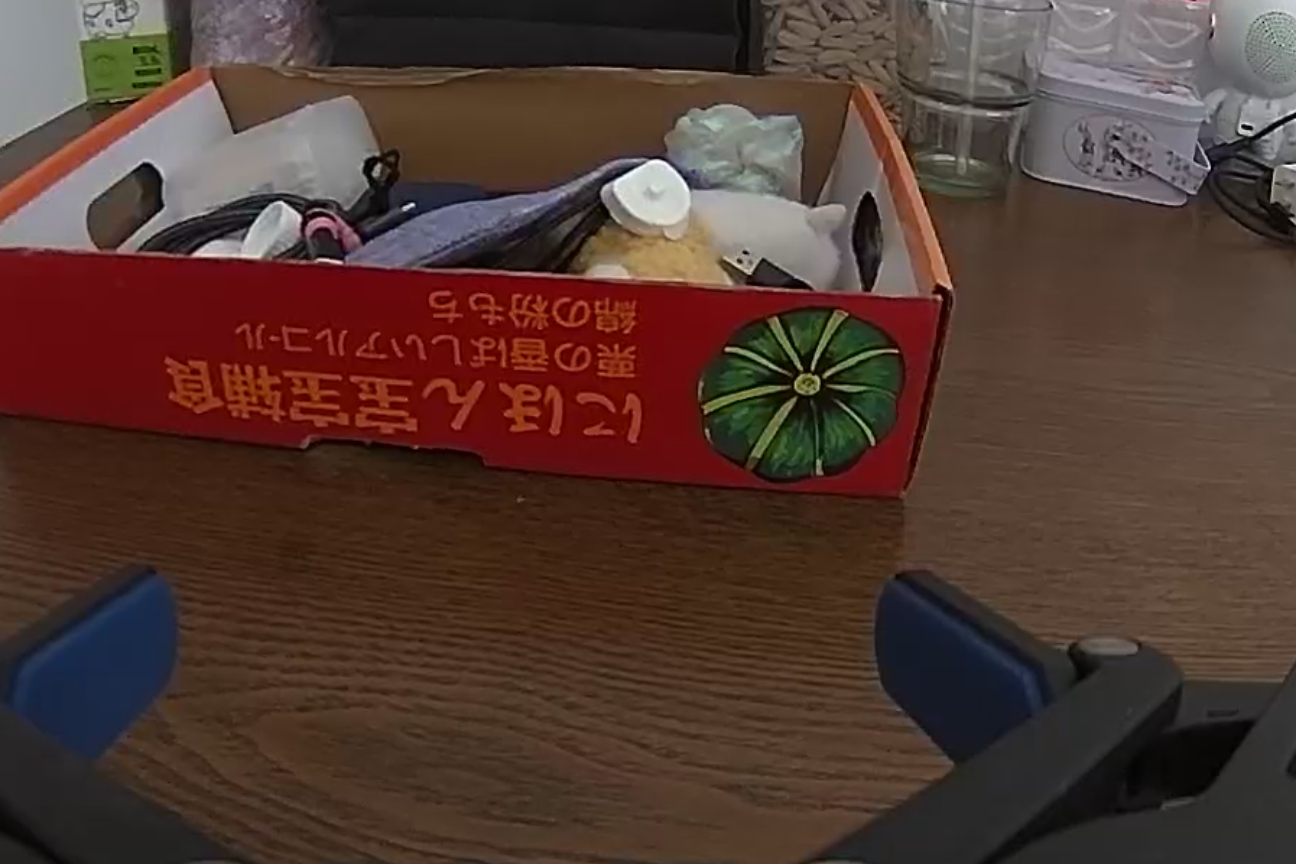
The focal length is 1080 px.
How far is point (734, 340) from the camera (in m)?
0.296
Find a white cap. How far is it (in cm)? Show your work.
Location: (650, 201)
Edges: (601, 192), (690, 201)
Size in pixels = √((690 − 601)² + (201 − 192)²) = 89 px
True size ≈ 3.1 cm
Depth = focal length × true size ÷ size in pixels = 1080 × 3.1 ÷ 89 = 37.6 cm
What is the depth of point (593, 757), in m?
0.237
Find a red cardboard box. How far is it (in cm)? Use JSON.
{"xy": [802, 390], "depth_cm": 30.1}
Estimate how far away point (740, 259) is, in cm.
38.0
